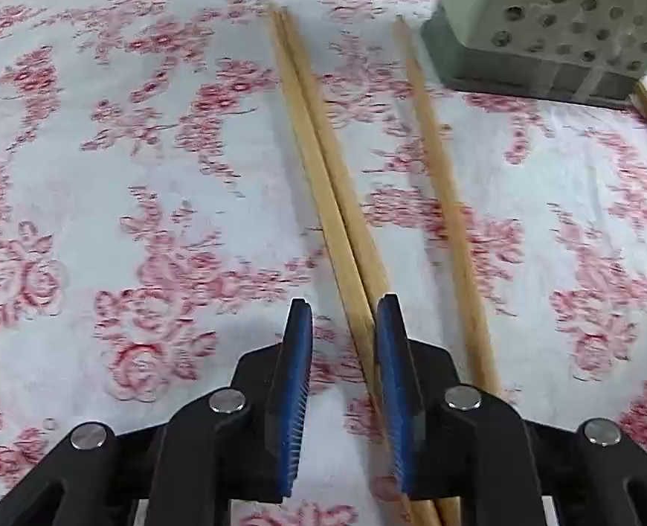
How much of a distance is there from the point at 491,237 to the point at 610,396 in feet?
0.24

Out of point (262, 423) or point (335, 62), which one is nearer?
point (262, 423)

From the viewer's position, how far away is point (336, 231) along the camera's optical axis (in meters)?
0.15

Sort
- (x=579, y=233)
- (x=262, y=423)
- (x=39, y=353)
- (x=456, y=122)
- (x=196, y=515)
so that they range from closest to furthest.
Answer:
(x=196, y=515) < (x=262, y=423) < (x=39, y=353) < (x=579, y=233) < (x=456, y=122)

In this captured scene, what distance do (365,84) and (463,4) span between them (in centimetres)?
5.8

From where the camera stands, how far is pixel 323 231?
148 mm

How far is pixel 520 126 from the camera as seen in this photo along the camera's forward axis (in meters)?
0.19

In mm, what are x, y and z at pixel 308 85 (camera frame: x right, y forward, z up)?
(-7, 181, 74)

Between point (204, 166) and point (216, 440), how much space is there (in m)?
0.11

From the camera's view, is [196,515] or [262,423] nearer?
[196,515]

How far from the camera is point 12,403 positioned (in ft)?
0.35

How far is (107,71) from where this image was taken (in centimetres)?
17.3

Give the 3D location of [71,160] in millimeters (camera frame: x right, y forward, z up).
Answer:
(-94, 149, 35)

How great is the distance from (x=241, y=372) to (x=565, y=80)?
20.5 cm

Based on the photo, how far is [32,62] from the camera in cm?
17.1

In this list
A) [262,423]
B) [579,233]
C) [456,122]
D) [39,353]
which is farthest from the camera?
[456,122]

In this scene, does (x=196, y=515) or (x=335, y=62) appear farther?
(x=335, y=62)

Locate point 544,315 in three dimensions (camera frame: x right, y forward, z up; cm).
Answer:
(7.5, 14.4, -2.0)

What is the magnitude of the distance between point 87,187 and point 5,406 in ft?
0.26

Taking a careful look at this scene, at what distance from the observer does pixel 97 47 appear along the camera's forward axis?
18.0 cm

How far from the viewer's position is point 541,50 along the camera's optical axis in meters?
0.18

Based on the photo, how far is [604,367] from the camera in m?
0.14

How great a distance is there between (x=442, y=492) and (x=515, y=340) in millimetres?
79
